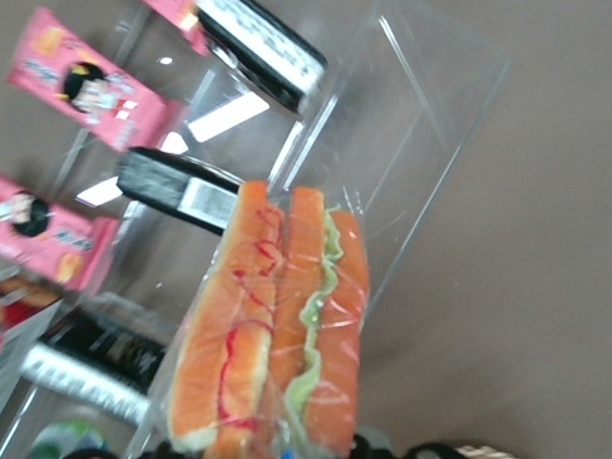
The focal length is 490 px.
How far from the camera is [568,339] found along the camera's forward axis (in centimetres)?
42.3

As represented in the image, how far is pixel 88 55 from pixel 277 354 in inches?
11.49

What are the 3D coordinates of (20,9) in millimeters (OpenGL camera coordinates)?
(-229, 177, -388)

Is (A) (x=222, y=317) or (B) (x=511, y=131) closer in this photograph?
(A) (x=222, y=317)

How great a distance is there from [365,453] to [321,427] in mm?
11

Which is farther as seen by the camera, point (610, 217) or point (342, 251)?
point (610, 217)

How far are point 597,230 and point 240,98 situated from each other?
325 millimetres

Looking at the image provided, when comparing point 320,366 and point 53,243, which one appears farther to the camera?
point 53,243

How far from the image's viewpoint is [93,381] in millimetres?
269

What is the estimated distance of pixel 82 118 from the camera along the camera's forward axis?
0.331 m

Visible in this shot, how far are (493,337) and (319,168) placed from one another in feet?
0.699

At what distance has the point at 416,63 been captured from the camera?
1.306 ft

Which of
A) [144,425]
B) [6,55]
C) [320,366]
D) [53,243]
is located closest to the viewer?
[320,366]

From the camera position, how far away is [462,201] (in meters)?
0.410

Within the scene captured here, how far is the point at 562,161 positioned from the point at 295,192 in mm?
325

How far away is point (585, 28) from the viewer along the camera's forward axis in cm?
39.9

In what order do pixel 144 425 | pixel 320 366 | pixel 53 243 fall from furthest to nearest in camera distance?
pixel 53 243, pixel 144 425, pixel 320 366

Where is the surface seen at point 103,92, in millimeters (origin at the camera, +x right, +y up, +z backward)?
(-138, 93, -329)

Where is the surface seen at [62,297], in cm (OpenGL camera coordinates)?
(-19.4, -5.4, -38.2)

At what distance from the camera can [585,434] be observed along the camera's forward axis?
0.432 metres

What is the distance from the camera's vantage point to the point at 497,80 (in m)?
0.401

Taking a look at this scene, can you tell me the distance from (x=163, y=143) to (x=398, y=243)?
205 millimetres

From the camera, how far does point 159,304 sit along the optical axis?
0.411 m
